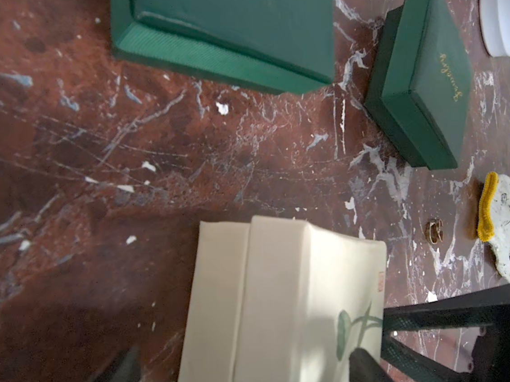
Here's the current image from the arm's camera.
**Which half, top or bottom, does the yellow strip occupy after the frame is given a three-quarter turn anticlockwise?**
bottom

**For someone being photographed and looking back at this camera, is the yellow strip on their left or right?**
left

**Which image direction, right or left, takes a centred tool away from the smaller green box at (x=423, y=79)?**
left

